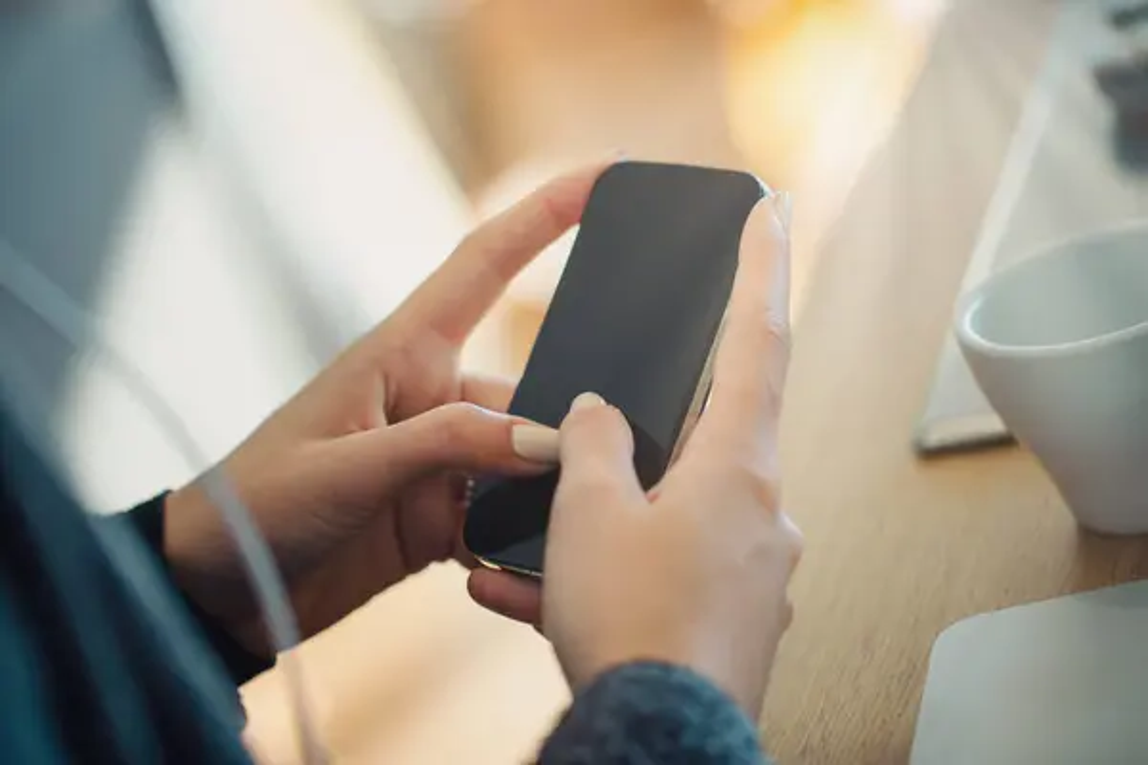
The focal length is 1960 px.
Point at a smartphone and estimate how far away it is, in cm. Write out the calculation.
Pixel: (624, 331)
Edge pixels: (502, 565), (708, 171)
Span in pixels = sqrt((708 - 502)**2 + (565 - 171)**2) = 445 px
Real span ~ 11.8 cm
Distance from the camera = focal length * real span / span in pixels = 1960 * 11.8 / 445 = 52.0 cm
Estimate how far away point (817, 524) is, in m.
0.533
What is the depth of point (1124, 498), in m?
0.479
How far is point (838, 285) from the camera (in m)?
0.634
